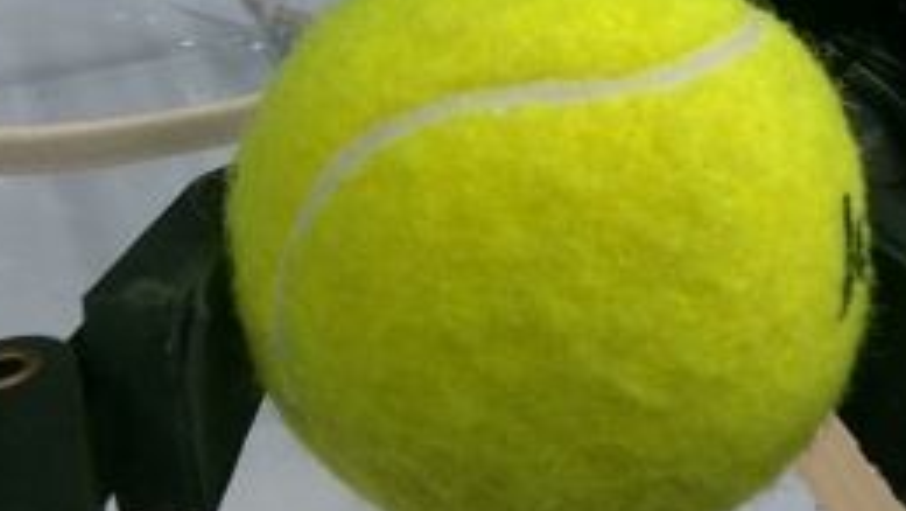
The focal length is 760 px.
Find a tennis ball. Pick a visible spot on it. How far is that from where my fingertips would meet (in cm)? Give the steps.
Where the fingertips would meet: at (524, 207), depth ≈ 11.2 cm
Tennis ball: at (550, 197), depth ≈ 5.7 cm
Ahead = object depth − fingertip depth = 5.7 − 11.2 = -5.5 cm
Right of the fingertips ≈ -0.2 cm
Down from the fingertips ≈ -0.4 cm
Total distance = √(ahead² + right² + down²) = √((-5.5)² + (-0.2)² + (-0.4)²) = 5.5 cm
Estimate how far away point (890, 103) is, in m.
1.699
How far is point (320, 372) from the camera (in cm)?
6.6
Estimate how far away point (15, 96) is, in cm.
37.0
